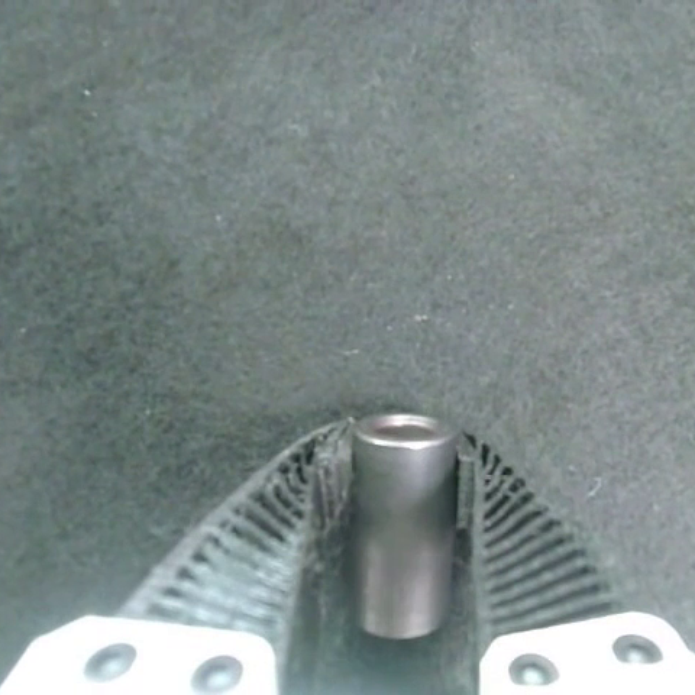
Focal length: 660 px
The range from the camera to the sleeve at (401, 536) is 0.11 m.
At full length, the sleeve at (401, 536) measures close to 0.04 m.
